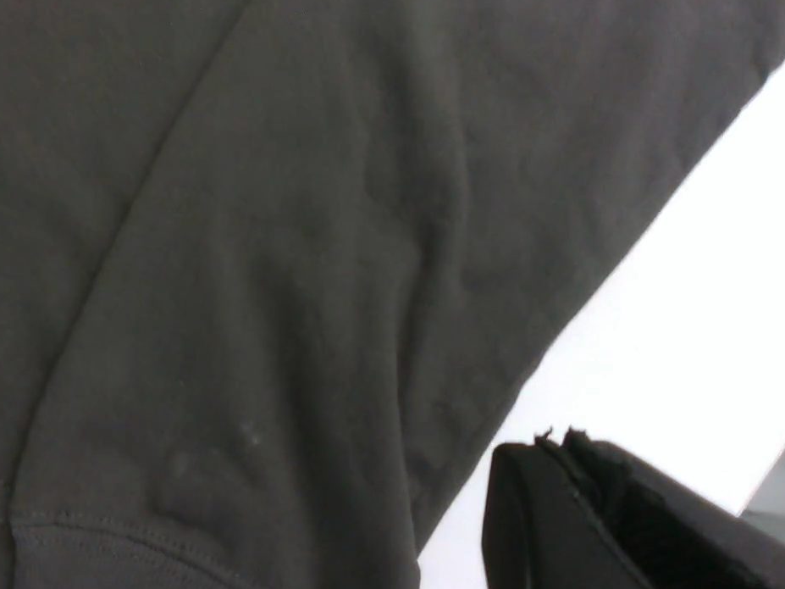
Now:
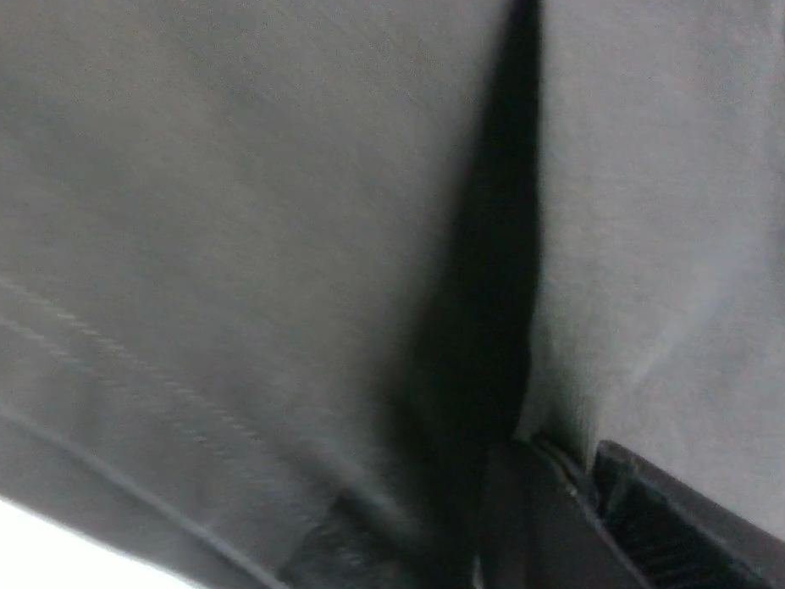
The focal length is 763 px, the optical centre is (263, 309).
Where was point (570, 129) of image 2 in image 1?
[222, 224]
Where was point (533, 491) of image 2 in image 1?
on the gripper
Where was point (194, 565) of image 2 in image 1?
out of view
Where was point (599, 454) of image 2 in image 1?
on the gripper
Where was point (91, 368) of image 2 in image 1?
out of view
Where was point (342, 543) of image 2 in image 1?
[20, 517]
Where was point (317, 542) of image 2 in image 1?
out of view
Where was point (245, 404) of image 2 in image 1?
out of view
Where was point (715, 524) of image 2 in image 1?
on the gripper
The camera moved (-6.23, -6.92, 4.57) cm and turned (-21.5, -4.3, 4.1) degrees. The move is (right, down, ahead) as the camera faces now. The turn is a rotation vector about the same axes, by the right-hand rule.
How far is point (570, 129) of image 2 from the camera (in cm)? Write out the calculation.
Same point in image 1: (222, 224)
Lens distortion: small
With the camera's turn undone = (222, 224) rotated by (21.5, 4.3, -4.1) degrees = (261, -92)
Parallax in x = 261 - 570 = -309 px
Pixels from centre = 261 - 263 = -2 px
Depth = (focal length · move right - pixels from centre · move ahead) / parallax = (763 · (-6.23) - (-2) · 4.57) / (-309) = (-4753.49 - (-9.14)) / (-309) = -4744.35 / (-309) = 15.4 cm
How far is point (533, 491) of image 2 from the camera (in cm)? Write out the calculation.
Same point in image 1: it moves with the camera, so can't triangulate
Depth by eye ≈ 9.9 cm
